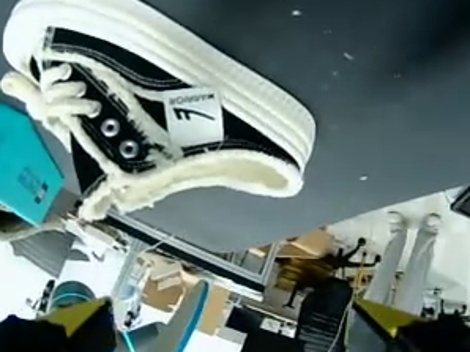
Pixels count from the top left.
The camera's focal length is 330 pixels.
Need depth of the shoe at 158,114 from the camera. Answer in millimetres.
Answer:
Approximately 196 millimeters.
What's the camera's distance to the small printed tag at 196,106, in millimetres?
Answer:
Approximately 196 millimeters.
I'm wondering how far the shoe at 158,114 is from the small printed tag at 196,106. Answer in millimetres.
Answer:
Approximately 24 millimeters.
Judging by the image, how wide do you think the small printed tag at 196,106 is, in millimetres?
Answer:
Approximately 34 millimeters.
